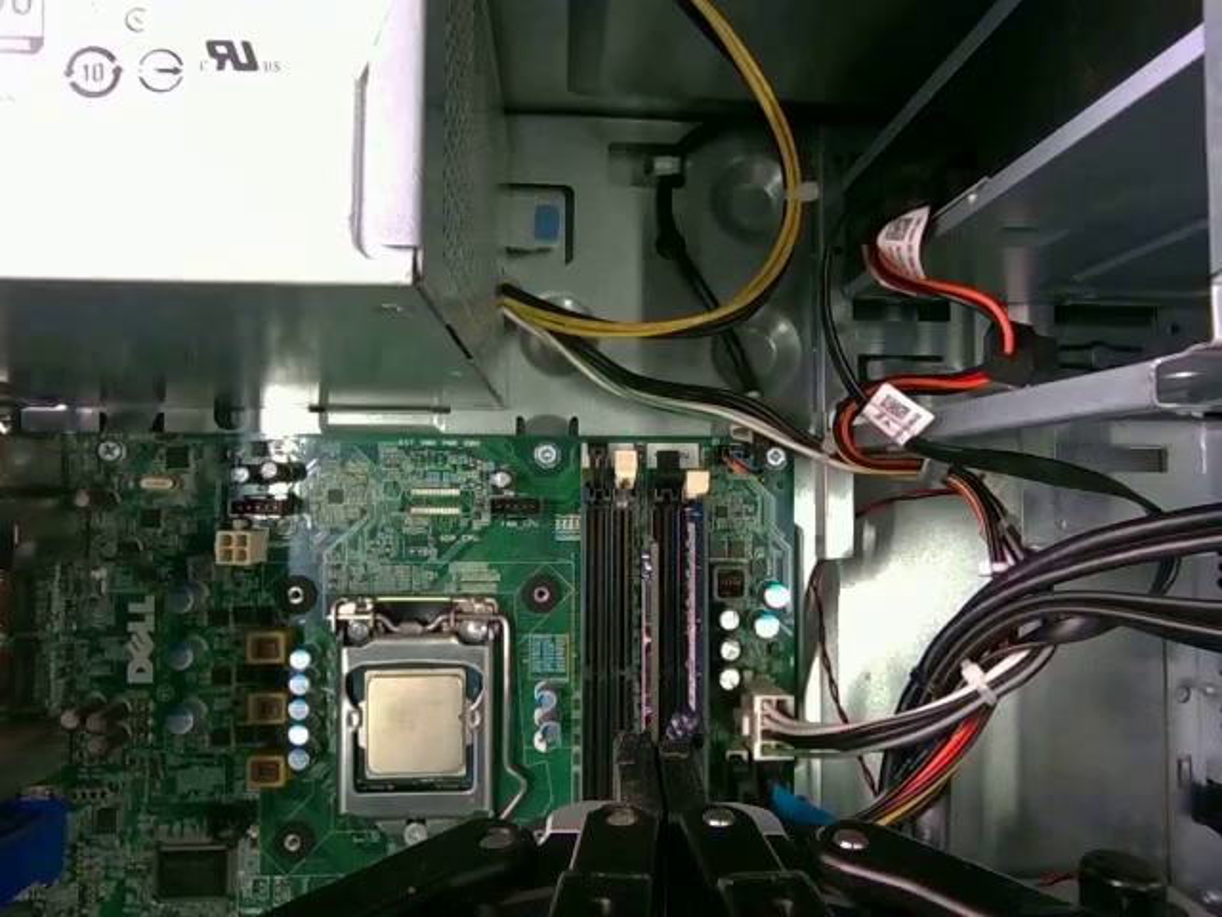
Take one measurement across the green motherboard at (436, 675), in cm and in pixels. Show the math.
Real size ~ 23.6 cm
Endpoints: (23, 675), (797, 675)
Size in the image = 797 - 23 = 774 px
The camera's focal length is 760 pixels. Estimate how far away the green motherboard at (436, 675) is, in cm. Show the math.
Distance = focal length * real size / size in the image = 760 * 23.6 / 774 = 23.2 cm
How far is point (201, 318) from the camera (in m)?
0.12
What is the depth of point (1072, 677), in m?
0.27
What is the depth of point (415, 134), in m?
0.10
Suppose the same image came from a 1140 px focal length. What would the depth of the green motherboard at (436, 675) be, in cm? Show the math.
Distance = focal length * real size / size in the image = 1140 * 23.6 / 774 = 34.8 cm
